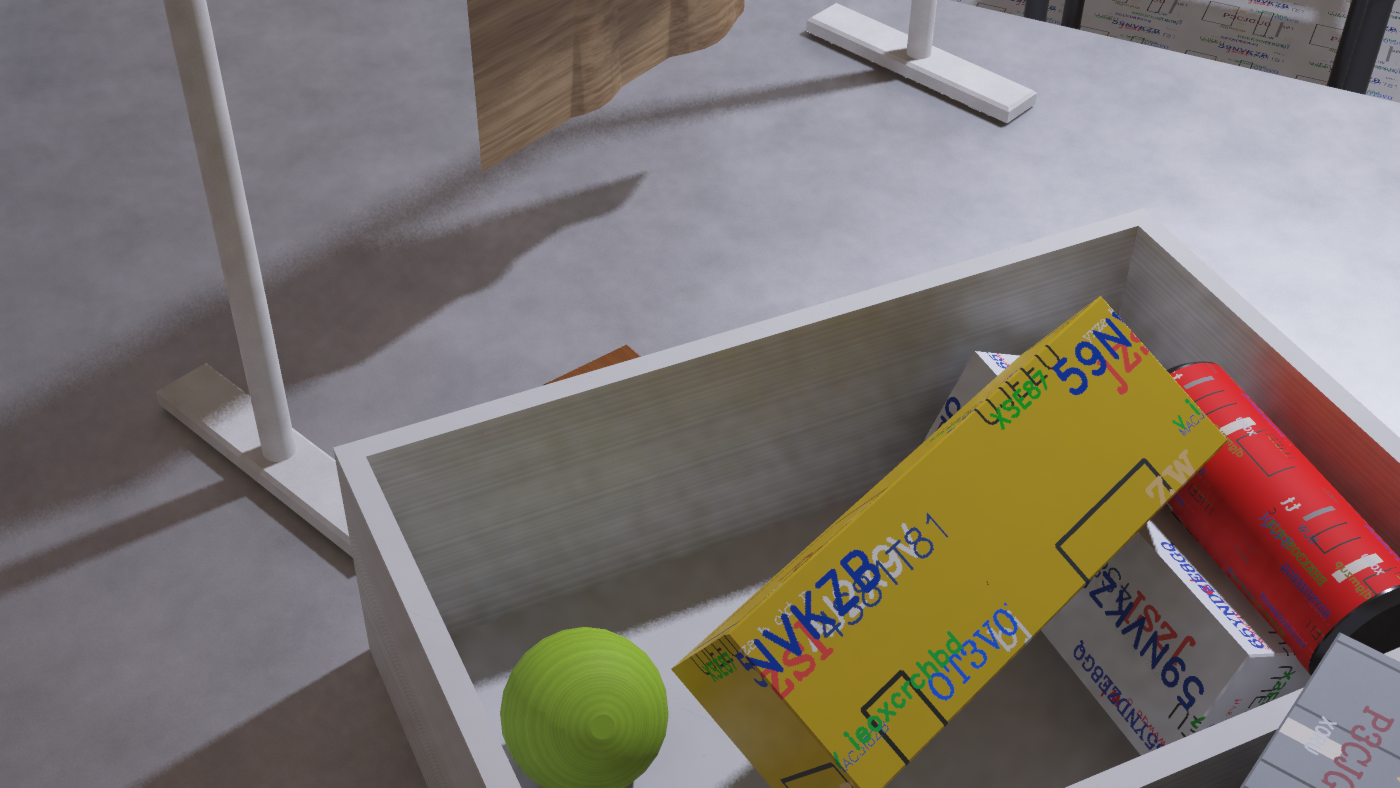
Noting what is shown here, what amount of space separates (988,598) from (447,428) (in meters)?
0.221

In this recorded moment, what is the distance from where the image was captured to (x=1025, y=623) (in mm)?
598

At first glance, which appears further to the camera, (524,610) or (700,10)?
(700,10)

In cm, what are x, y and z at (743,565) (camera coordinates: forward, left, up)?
(78.2, -2.0, -7.7)

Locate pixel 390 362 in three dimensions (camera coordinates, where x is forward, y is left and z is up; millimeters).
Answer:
(888, 159, 16)

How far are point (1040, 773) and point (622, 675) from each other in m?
0.178

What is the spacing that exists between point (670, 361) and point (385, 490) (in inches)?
4.95

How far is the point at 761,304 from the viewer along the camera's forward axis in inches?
36.46

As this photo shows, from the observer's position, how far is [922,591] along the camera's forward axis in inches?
23.26

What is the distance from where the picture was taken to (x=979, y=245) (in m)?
0.967

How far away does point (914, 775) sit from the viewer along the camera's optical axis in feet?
2.288

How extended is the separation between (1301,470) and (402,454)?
1.137 feet

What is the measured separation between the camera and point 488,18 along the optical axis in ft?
2.644

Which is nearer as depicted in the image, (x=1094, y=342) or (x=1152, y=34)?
(x=1094, y=342)

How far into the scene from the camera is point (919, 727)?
0.575 metres

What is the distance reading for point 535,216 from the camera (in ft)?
3.226

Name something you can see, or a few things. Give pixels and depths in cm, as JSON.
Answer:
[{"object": "can", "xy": [1285, 529], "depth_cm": 64.8}]

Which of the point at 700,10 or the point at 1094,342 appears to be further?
the point at 700,10
